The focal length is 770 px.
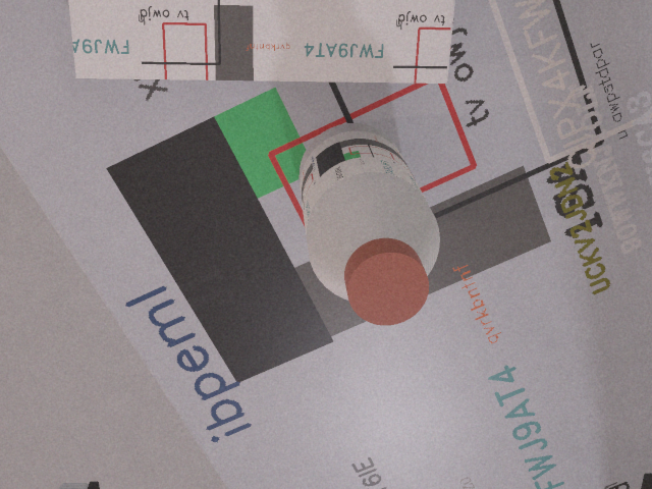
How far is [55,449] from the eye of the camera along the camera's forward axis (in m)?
1.412

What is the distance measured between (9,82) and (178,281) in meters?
0.132

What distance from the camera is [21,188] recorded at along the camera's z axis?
1.210 meters

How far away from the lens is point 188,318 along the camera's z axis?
431 millimetres

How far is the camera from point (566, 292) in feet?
1.448

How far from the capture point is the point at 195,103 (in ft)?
1.255

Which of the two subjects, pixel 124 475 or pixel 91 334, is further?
pixel 124 475

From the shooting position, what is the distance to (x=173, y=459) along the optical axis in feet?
4.725

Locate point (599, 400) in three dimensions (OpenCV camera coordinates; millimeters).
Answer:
(166, 95, 473)

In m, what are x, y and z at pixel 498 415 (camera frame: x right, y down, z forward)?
(0.105, 0.104, 0.472)

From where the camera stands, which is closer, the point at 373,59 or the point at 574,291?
the point at 373,59

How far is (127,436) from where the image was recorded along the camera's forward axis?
1.412 meters

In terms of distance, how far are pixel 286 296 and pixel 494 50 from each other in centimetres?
17.0

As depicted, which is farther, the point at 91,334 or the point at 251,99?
the point at 91,334

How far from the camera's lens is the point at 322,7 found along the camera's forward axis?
0.338m

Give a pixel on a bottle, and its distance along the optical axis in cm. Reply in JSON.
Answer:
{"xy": [367, 223], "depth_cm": 29.7}

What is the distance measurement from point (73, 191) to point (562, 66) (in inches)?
10.06

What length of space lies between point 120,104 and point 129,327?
0.126m
